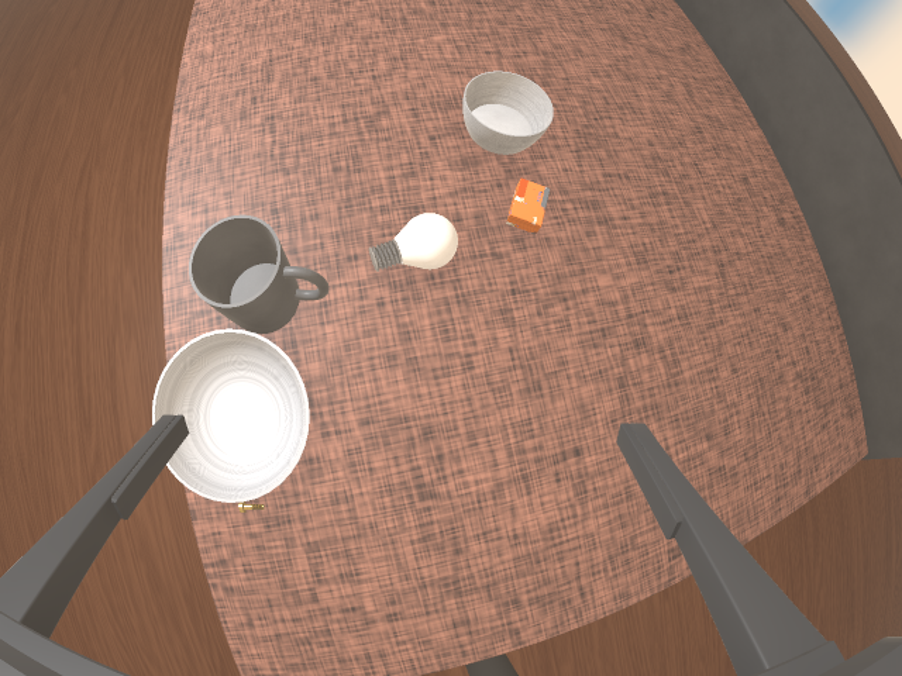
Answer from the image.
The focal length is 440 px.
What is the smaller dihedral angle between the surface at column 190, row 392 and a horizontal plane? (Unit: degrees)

46

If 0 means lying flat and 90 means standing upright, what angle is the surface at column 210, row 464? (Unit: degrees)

44

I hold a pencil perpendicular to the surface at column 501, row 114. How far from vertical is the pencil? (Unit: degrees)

0

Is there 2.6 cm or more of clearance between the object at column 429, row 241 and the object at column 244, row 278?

yes

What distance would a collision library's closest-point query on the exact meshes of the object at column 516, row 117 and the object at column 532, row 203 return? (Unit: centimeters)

3.9

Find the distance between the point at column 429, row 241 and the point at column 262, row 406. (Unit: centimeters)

22.2

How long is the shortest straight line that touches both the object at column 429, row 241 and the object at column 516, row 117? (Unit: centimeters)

11.8

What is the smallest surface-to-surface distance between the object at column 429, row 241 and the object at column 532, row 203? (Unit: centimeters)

6.7

